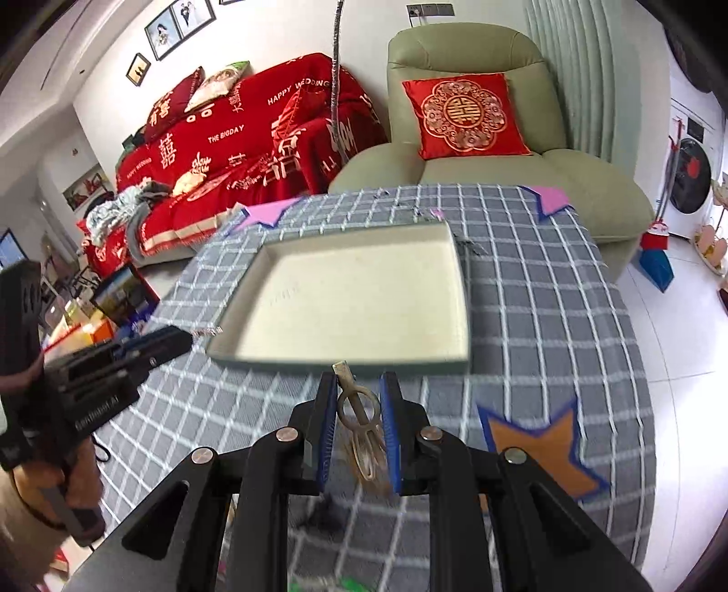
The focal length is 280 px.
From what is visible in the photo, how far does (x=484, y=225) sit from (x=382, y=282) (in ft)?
0.61

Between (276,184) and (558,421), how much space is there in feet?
3.36

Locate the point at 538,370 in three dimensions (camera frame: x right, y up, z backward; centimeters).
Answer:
(17.1, -5.6, -22.0)

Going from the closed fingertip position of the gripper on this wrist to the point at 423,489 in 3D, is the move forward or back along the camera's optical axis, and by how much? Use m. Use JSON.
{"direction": "back", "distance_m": 0.067}

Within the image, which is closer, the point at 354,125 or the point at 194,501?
the point at 194,501

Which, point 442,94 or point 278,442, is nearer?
point 278,442

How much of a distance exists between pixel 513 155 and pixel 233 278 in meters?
0.91

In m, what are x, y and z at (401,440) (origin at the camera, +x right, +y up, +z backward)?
(0.013, -0.037, -0.073)

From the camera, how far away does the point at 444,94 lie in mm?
735

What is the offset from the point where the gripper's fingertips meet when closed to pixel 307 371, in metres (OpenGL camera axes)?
(-0.049, -0.023, -0.140)

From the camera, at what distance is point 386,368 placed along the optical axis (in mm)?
239

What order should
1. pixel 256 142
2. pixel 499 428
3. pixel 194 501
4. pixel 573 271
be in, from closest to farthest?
pixel 194 501 < pixel 499 428 < pixel 573 271 < pixel 256 142

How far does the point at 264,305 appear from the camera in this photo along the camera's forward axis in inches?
14.32

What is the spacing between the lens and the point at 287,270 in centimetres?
40.0

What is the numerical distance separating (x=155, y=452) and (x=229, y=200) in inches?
41.76

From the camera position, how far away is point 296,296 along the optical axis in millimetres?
358

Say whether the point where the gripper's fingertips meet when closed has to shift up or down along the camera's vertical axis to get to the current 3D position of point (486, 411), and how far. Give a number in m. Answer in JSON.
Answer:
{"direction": "down", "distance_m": 0.050}

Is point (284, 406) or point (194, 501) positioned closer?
point (194, 501)

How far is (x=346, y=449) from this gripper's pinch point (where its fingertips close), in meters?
0.12

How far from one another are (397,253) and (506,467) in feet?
1.09

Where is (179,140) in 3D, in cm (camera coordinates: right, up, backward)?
(-123.9, 119.7, -139.6)

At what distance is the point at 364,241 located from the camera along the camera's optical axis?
0.38 m

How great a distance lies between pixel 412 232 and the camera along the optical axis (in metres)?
0.36

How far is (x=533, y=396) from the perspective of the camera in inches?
8.09

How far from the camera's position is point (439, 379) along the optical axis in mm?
243

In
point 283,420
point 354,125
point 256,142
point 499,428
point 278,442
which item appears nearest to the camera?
point 278,442

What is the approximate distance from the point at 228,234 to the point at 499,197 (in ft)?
1.79
